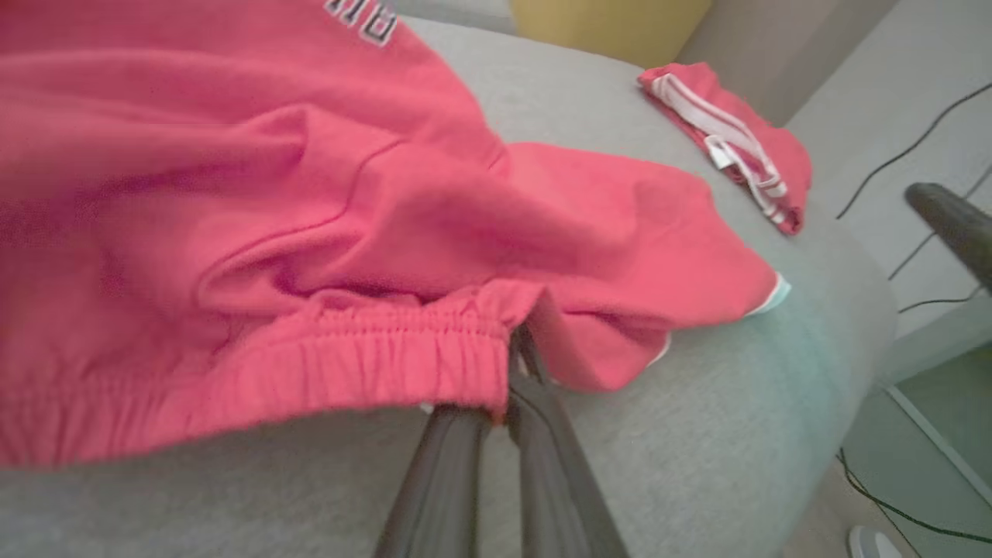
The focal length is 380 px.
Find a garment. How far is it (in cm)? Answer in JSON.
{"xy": [756, 149], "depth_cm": 32.4}
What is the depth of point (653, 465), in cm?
15.0
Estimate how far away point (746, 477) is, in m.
0.171
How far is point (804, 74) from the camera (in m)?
0.675
